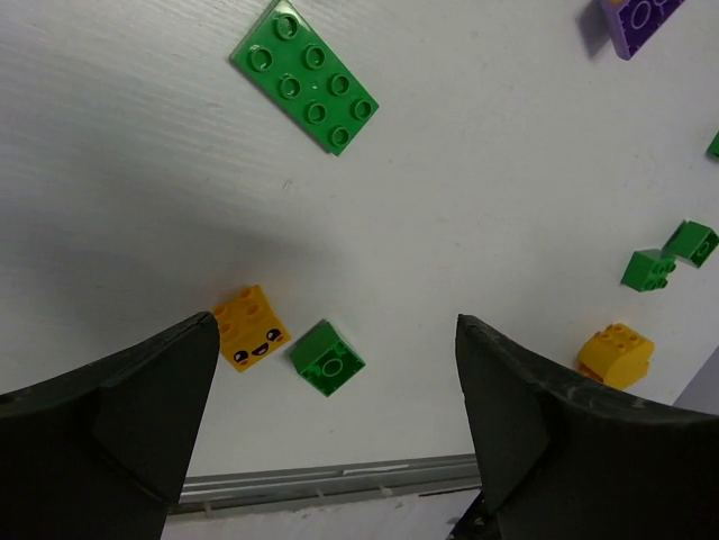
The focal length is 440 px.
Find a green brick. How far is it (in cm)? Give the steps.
Position in the image: (649, 267)
Endpoints: (630, 262), (666, 278)
Size in pixels = √((666 - 630)² + (278 - 262)²) = 39 px
Physical size ≈ 3.5 cm
Depth = focal length · physical size / size in pixels = 440 · 3.5 / 39 = 39.5 cm
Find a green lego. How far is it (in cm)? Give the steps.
Position in the image: (283, 55)
Endpoints: (254, 26), (361, 126)
Size in pixels = √((361 - 254)² + (126 - 26)²) = 146 px
Physical size ≈ 6.3 cm
Depth = focal length · physical size / size in pixels = 440 · 6.3 / 146 = 19.0 cm
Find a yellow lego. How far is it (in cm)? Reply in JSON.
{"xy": [253, 332], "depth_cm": 21.4}
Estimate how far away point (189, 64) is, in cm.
17.6
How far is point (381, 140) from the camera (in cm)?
22.9
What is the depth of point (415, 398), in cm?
34.8
